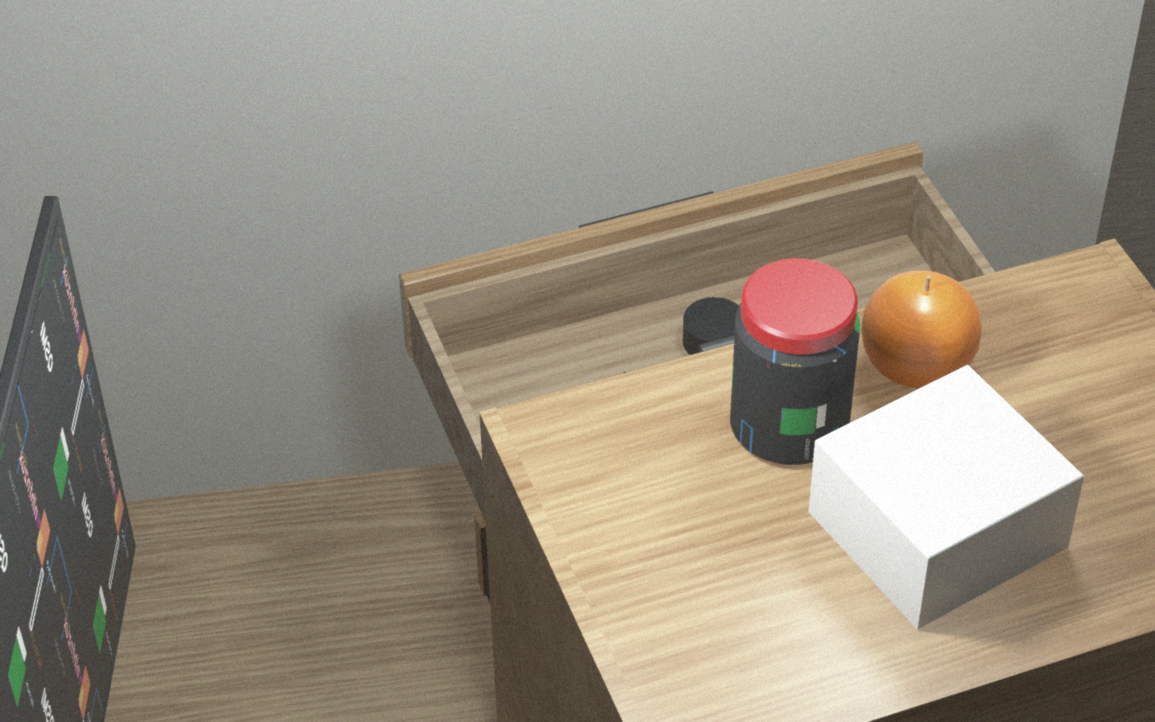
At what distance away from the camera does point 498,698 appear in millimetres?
1560

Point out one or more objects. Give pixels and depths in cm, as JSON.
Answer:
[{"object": "jar", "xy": [793, 359], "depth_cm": 127.6}]

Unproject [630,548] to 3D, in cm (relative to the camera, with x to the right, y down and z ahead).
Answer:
(2.9, 10.3, 129.9)

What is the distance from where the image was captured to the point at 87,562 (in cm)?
144.9

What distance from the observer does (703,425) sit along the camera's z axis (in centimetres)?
136.3

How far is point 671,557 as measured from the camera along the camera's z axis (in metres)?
1.295

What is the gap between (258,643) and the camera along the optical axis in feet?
5.563

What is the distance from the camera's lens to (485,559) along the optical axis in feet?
5.150

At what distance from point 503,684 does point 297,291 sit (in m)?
0.642

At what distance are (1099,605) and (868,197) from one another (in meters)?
0.482

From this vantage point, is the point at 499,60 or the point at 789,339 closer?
the point at 789,339

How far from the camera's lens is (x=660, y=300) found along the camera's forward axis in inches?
65.88

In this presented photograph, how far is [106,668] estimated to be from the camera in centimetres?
150.4

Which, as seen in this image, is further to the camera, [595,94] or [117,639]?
[595,94]

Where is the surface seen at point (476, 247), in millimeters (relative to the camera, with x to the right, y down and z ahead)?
(-88, -99, 2071)

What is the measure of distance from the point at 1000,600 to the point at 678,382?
0.768 feet

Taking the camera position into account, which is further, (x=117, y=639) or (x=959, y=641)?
(x=117, y=639)

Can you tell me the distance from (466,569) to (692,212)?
32.0 cm
